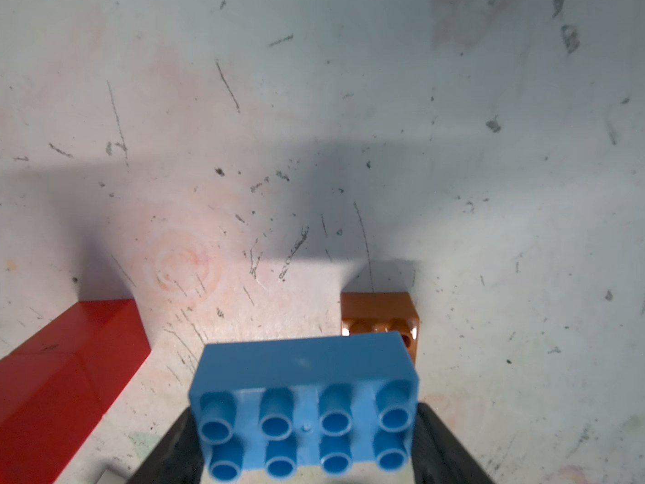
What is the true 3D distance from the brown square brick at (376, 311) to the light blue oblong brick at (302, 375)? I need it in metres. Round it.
0.06
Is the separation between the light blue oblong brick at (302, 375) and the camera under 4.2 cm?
No.
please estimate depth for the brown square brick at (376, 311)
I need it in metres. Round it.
0.13
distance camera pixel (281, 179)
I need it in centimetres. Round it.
13
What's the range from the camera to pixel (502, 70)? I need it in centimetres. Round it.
12
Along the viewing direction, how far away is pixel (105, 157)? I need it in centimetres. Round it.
13
